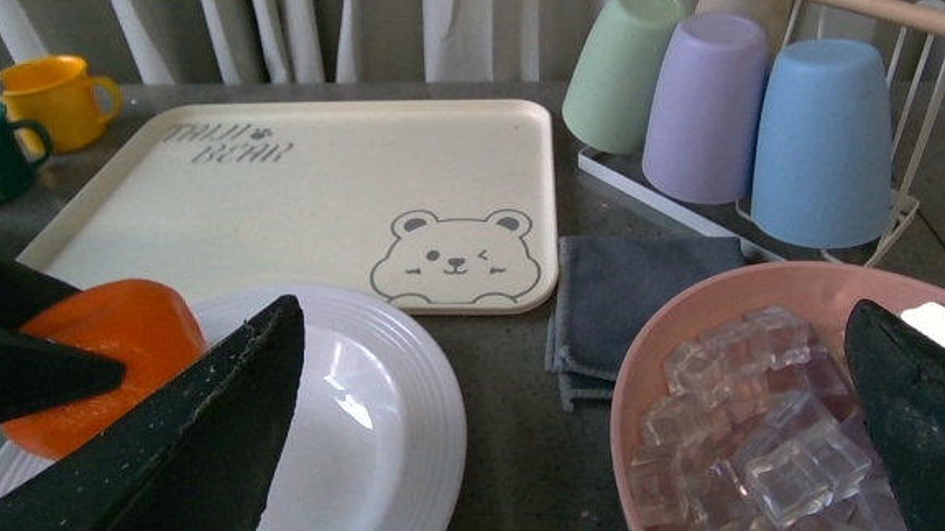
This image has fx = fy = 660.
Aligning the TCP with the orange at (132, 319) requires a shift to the left.
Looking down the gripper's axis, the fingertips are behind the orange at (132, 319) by 100 millimetres.
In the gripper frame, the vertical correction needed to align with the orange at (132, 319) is 95 millimetres down.
